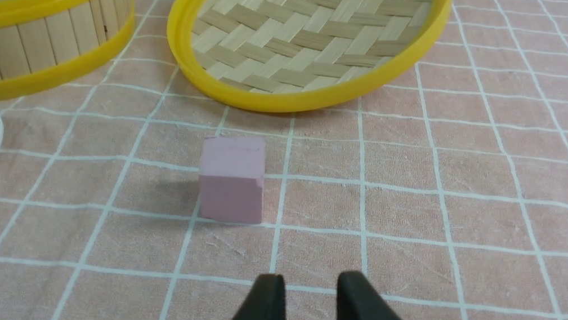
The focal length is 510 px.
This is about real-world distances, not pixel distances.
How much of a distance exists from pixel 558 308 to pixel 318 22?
0.893 ft

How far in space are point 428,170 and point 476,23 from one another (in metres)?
0.232

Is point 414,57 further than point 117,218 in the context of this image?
Yes

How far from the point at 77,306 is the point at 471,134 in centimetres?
27.1

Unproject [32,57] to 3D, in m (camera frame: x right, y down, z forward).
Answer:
(-0.174, -0.071, 0.360)

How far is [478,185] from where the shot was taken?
31.8cm

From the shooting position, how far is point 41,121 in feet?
1.144

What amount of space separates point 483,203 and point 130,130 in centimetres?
23.1

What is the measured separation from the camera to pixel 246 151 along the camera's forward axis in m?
0.279

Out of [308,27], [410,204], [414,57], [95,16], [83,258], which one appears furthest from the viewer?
[308,27]

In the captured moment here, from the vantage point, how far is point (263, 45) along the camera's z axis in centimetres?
41.7

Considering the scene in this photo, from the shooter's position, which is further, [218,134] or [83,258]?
[218,134]

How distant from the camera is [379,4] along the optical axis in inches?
15.43

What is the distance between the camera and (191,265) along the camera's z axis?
0.263m

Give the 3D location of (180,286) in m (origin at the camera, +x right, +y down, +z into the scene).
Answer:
(-0.051, 0.063, 0.253)

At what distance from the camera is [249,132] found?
34.9cm

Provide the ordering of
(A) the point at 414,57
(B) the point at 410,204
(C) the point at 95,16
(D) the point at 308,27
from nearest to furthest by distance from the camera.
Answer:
1. (B) the point at 410,204
2. (A) the point at 414,57
3. (C) the point at 95,16
4. (D) the point at 308,27

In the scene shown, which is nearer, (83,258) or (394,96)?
(83,258)

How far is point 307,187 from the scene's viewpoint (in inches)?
12.21

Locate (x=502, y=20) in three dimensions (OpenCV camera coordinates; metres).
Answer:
(0.211, -0.135, 0.499)

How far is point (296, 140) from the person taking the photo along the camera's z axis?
0.344 m

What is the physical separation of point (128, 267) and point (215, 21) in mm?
246

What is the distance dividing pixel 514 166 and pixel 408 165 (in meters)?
0.070
